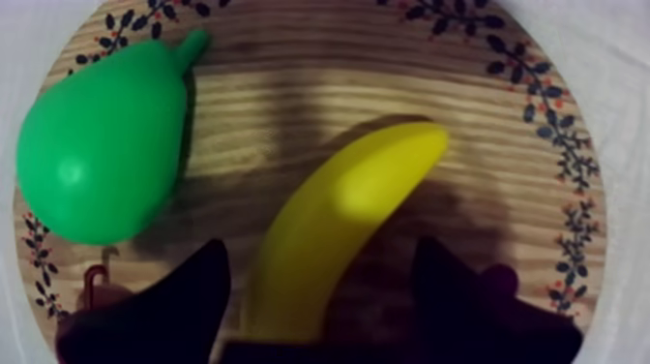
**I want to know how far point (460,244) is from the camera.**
15.0 cm

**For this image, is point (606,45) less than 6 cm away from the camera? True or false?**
False

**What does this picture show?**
A round wooden surface with a leafy border holds a green pear-shaped object and a yellow banana, with two dark gripper fingers at the bottom edge.

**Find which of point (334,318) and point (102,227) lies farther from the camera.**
Point (334,318)

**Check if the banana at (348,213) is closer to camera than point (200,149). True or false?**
True

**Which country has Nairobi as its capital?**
Nairobi is the capital of Kenya.

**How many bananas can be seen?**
There is one banana.

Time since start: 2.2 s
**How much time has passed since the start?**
2.2 seconds

